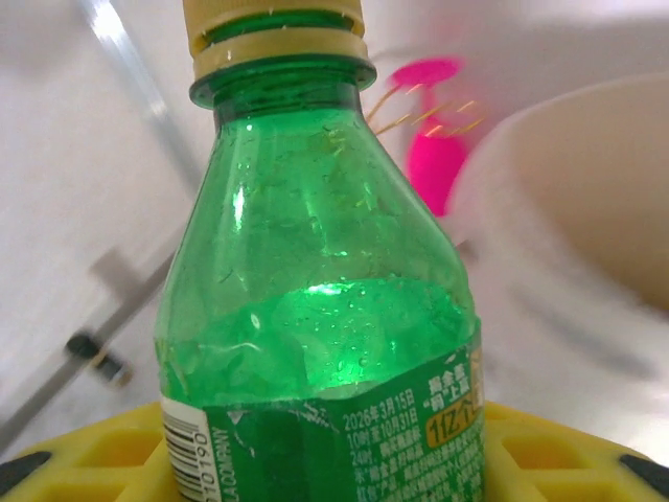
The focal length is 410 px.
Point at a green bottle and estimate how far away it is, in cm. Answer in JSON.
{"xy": [314, 314], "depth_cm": 5.7}
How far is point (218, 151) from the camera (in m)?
0.071
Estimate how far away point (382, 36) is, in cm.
47.9
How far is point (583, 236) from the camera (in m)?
0.430
